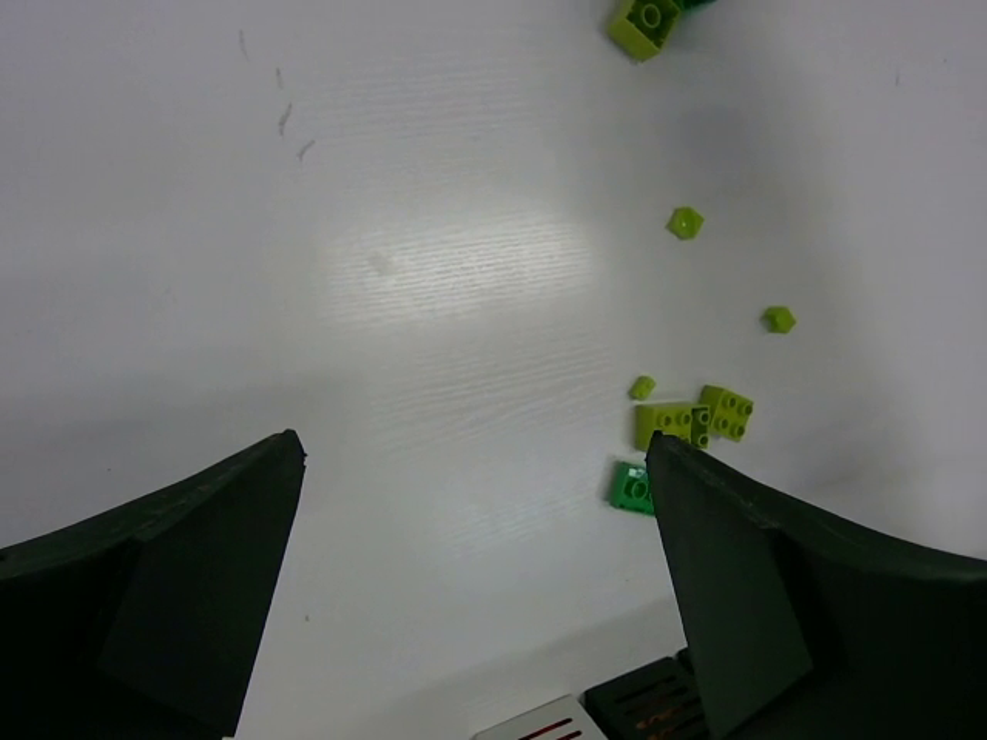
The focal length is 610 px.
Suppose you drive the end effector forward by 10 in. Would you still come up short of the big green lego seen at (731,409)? no
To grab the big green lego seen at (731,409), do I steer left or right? right
